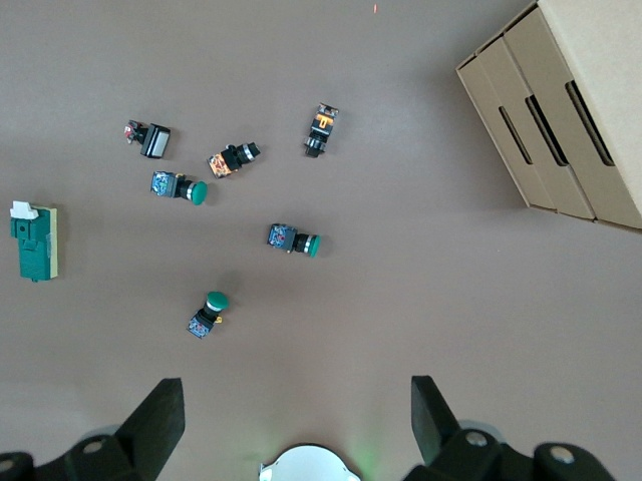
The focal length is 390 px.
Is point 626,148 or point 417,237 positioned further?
point 417,237

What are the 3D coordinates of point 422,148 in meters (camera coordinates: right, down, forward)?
(0.153, -0.144, 0.598)

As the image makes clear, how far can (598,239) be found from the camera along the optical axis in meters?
0.613

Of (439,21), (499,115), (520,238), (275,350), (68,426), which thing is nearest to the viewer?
(499,115)

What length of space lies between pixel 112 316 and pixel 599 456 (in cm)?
90.5

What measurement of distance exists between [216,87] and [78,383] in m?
0.590

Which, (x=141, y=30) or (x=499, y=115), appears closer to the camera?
(x=499, y=115)

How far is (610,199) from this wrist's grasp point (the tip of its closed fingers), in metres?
0.391

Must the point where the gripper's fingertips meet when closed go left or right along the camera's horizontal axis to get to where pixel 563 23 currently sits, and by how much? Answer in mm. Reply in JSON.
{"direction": "right", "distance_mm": 217}

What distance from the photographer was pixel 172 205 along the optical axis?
0.636 metres

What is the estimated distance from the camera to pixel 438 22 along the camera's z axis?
0.560 meters

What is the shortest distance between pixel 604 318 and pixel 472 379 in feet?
0.780

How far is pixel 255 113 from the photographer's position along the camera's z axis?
0.599 metres

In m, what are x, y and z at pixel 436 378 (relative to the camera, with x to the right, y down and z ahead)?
(0.199, 0.239, 0.677)

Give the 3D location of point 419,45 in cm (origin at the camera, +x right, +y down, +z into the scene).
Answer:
(14.2, -29.0, 56.8)

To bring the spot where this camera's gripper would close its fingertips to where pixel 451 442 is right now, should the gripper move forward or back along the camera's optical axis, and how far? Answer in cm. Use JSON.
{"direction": "back", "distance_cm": 5.9}

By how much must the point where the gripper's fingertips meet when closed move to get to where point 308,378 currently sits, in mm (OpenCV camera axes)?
(-16, 183, 525)

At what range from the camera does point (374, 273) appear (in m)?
0.643

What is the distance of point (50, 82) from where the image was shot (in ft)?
1.985

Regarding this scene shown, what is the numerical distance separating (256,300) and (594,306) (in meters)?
0.563

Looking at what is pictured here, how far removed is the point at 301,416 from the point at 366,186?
43.0cm

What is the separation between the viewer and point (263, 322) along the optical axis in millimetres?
670

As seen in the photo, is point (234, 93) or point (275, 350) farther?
point (275, 350)

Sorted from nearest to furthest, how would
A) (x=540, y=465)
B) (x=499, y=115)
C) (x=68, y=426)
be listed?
(x=540, y=465), (x=499, y=115), (x=68, y=426)

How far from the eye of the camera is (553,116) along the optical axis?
402mm

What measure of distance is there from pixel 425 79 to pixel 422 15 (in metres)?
0.089

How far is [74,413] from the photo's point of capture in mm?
727
